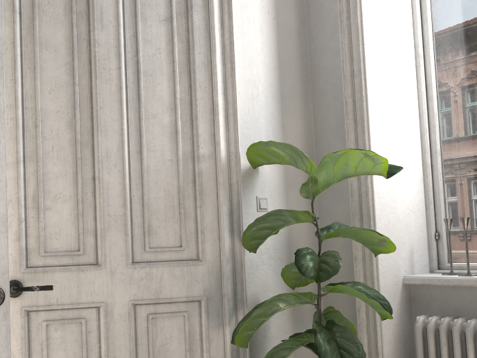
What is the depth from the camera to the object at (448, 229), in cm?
316.5
